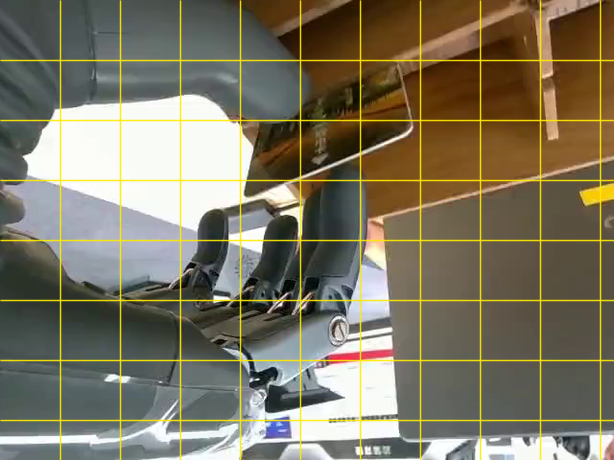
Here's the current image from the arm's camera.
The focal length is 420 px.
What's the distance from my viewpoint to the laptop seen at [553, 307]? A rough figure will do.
10 inches
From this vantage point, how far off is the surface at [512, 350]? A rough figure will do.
10 inches
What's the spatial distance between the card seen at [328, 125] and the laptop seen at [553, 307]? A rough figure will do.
8 inches
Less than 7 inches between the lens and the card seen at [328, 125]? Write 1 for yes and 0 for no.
1
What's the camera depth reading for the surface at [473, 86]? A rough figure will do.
7 inches
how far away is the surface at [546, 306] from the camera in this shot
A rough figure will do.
10 inches
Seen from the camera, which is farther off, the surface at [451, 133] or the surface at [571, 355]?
the surface at [571, 355]
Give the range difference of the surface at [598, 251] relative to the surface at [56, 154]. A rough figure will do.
-3 inches
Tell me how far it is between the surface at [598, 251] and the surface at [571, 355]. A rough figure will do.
3 inches
